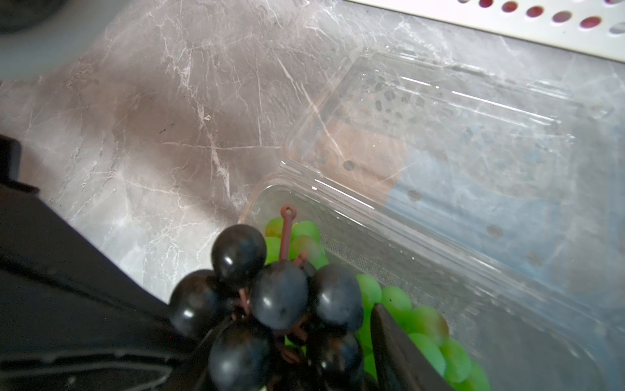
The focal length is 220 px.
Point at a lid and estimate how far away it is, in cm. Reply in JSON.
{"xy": [482, 156], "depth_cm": 15.9}
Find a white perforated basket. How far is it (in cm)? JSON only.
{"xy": [561, 18], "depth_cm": 14.4}
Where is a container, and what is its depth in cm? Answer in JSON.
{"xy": [452, 174], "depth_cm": 16.1}
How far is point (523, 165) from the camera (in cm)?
15.2
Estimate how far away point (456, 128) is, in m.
0.168
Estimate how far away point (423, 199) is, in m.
0.162
